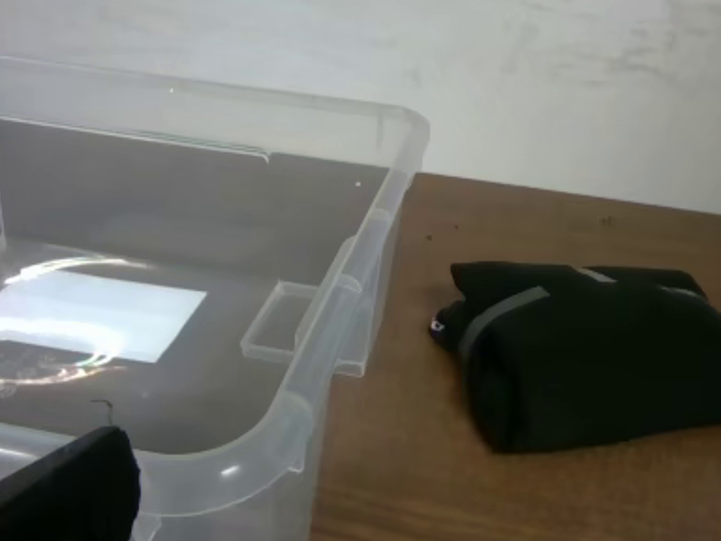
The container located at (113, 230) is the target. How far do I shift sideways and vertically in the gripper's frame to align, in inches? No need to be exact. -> left: 9 in, down: 4 in
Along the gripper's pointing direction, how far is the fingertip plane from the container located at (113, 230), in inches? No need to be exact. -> 12 in
